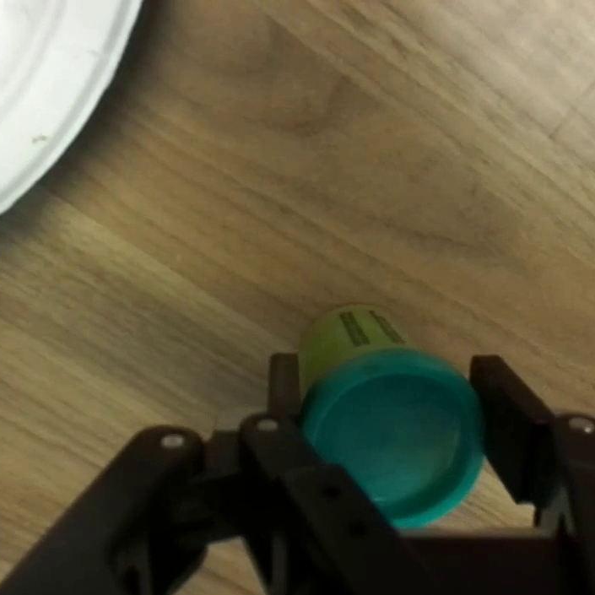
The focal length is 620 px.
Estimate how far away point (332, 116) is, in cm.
17.6
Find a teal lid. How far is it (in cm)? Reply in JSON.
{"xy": [393, 412], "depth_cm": 15.4}
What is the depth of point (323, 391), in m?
0.149
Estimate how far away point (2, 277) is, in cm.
19.3
